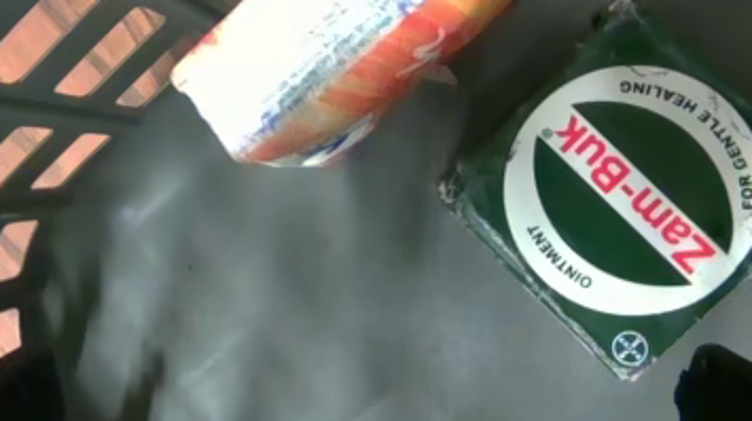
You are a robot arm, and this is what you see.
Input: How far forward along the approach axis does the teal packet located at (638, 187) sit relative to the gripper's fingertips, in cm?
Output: approx. 6 centimeters
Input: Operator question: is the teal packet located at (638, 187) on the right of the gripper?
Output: yes
